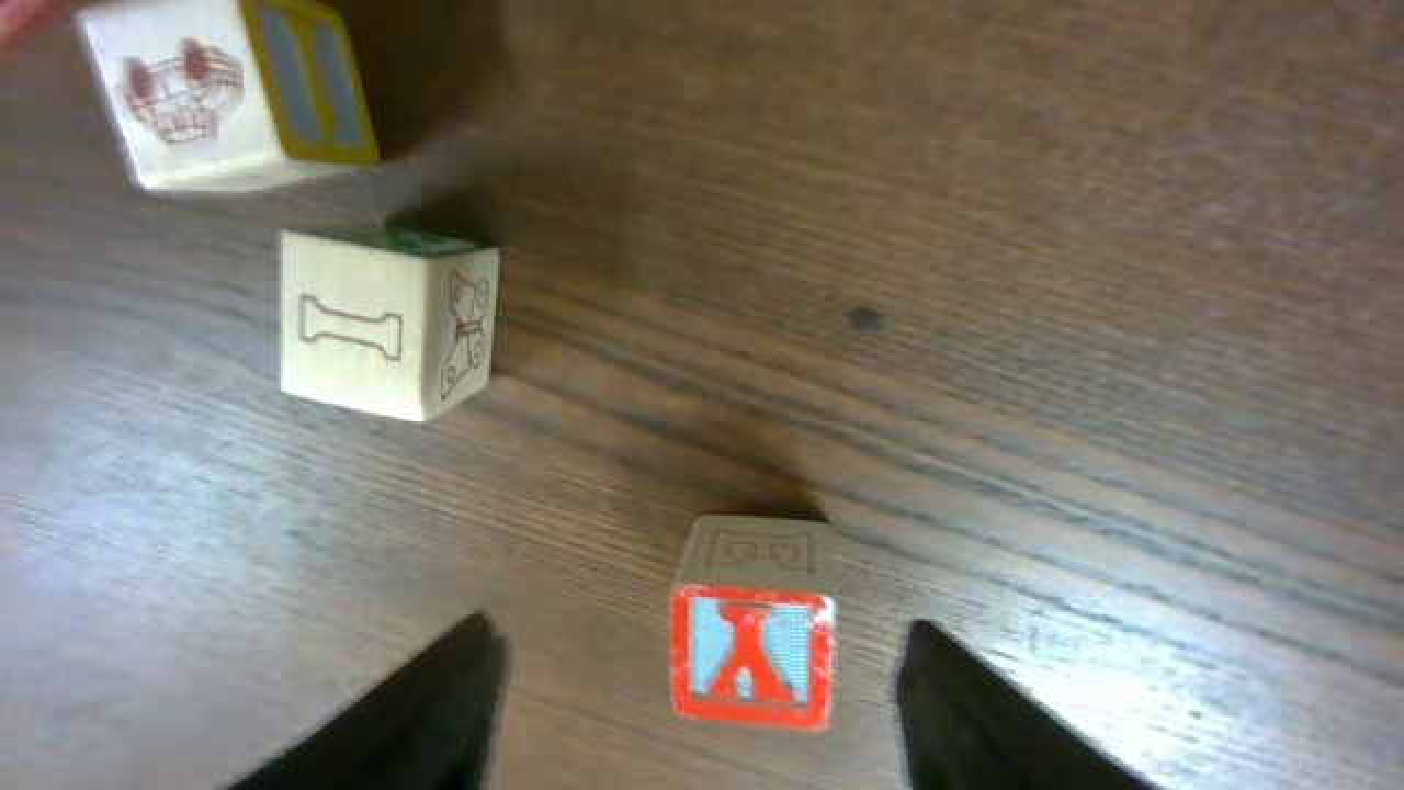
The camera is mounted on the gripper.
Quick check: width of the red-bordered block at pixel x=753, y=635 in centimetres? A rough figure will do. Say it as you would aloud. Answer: Three centimetres
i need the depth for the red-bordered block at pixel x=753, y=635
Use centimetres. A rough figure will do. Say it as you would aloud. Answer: Thirteen centimetres
